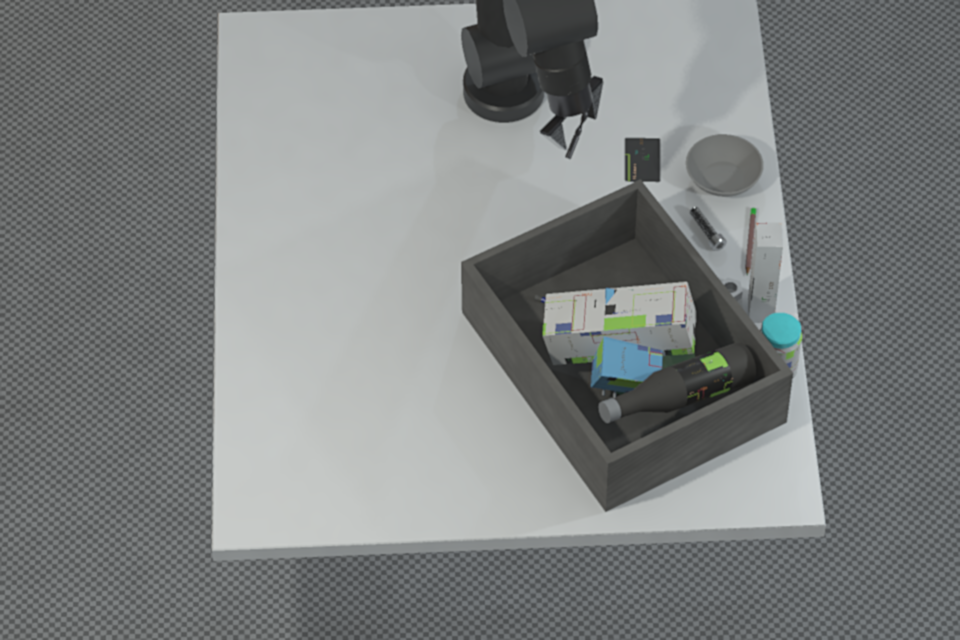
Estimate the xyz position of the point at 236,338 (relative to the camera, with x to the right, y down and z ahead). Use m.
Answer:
(-0.351, 0.027, 4.405)

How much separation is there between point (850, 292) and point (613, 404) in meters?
1.414

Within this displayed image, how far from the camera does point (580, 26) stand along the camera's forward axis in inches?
163.09

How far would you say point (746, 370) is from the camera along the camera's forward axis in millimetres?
4248

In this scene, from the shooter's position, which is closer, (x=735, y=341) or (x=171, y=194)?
(x=735, y=341)

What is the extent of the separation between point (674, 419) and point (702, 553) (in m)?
0.898

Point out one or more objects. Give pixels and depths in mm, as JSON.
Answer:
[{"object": "box", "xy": [765, 270], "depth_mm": 4315}, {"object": "card", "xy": [642, 159], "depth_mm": 4599}]

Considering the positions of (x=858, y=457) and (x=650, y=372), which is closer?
(x=650, y=372)

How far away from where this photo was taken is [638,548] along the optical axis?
517.3 centimetres

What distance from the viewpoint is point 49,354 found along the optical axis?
542.4 centimetres

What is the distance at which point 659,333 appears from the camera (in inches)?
167.09

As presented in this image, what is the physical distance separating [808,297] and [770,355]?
1.275m

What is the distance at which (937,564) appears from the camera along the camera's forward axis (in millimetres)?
5150

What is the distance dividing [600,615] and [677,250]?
0.936m

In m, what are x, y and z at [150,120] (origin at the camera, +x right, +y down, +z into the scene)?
(-0.620, -0.376, 5.749)

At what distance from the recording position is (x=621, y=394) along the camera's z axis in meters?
4.318

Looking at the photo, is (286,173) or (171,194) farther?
(171,194)

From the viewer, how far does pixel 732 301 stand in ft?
14.069
